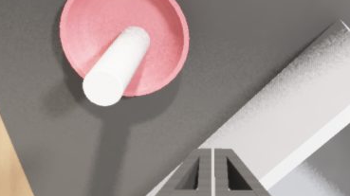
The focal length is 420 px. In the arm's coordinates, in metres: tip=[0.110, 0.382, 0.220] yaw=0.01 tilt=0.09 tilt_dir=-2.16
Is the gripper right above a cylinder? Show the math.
Cylinder: at (116, 67)
Going straight down, the gripper lands at: (226, 2)
Offset right in the image ~ -0.054 m
Offset up in the image ~ -0.016 m
Image right, in the arm's axes = (cos(yaw), sin(yaw)) = (cos(0.01), sin(0.01)) = (1.000, 0.010)
Image up, in the arm's axes = (-sin(yaw), cos(yaw)) = (-0.010, 1.000)
Move = offset right * image right + offset up * image up = -0.054 * (1.000, 0.010) + (-0.016) * (-0.010, 1.000) = (-0.054, -0.017) m
New position = tip + move = (0.110, 0.382) + (-0.054, -0.017) = (0.056, 0.365) m
Length of the move = sqrt((-0.054)**2 + (-0.017)**2) = 0.057 m
Lined up (within 0.02 m)? 0.057 >= 0.02, so no
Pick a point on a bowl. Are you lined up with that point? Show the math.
Bowl: at (117, 12)
Going straight down, the gripper lands at: (226, 2)
Offset right in the image ~ -0.070 m
Offset up in the image ~ -0.006 m
Image right, in the arm's axes = (cos(yaw), sin(yaw)) = (cos(0.01), sin(0.01)) = (1.000, 0.010)
Image up, in the arm's axes = (-sin(yaw), cos(yaw)) = (-0.010, 1.000)
Move = offset right * image right + offset up * image up = -0.070 * (1.000, 0.010) + (-0.006) * (-0.010, 1.000) = (-0.070, -0.007) m
New position = tip + move = (0.110, 0.382) + (-0.070, -0.007) = (0.040, 0.375) m
Length of the move = sqrt((-0.070)**2 + (-0.007)**2) = 0.070 m
Lined up (within 0.02 m)? 0.070 >= 0.02, so no
